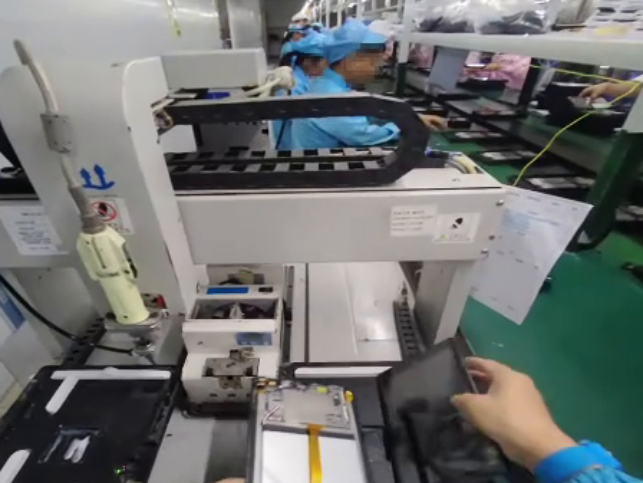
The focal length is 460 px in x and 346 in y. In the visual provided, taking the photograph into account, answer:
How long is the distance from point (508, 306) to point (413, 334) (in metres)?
0.182

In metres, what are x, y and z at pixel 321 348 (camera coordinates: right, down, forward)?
(0.001, 0.237, 0.734)

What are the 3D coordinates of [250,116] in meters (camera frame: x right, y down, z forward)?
(-0.075, -0.168, 0.501)

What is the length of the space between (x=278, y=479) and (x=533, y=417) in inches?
9.10

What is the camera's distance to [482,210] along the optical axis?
0.541 metres

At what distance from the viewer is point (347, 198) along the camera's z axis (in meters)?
0.529

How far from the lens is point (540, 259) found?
56.6cm

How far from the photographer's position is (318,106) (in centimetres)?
50.2

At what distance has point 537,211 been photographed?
57.1 centimetres

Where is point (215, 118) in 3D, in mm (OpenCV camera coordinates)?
(-112, -166, 502)

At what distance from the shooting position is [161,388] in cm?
56.3

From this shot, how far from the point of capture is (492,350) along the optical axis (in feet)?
2.196

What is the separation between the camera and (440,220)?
1.798ft

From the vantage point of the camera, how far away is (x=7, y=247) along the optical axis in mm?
556

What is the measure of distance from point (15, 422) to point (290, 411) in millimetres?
351
